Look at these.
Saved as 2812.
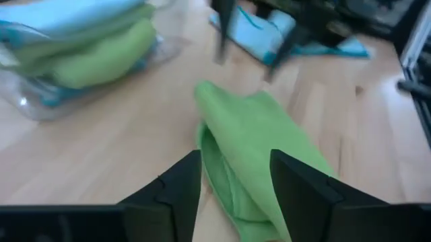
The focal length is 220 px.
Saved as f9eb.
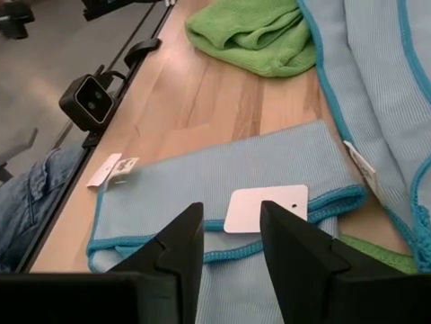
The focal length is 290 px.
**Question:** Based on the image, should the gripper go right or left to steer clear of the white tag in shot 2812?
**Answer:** Right

